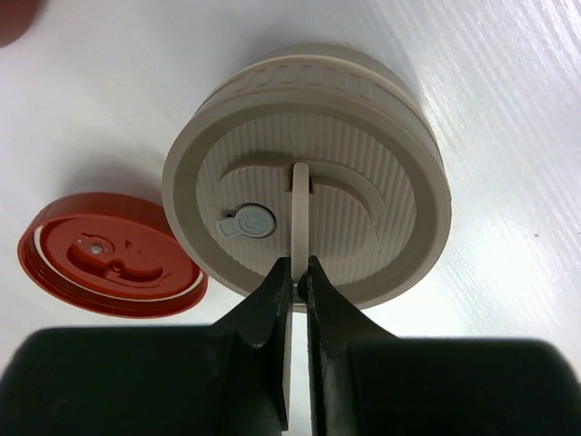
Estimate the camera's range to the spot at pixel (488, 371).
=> around 3.1 centimeters
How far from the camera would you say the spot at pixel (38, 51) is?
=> around 18.4 centimeters
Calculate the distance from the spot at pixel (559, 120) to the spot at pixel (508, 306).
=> around 13.2 centimeters
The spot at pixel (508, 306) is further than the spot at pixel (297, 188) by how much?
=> around 11.2 centimeters
